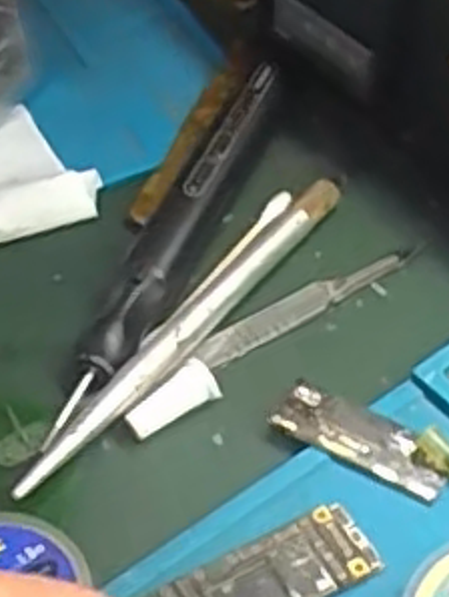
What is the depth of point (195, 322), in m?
0.283
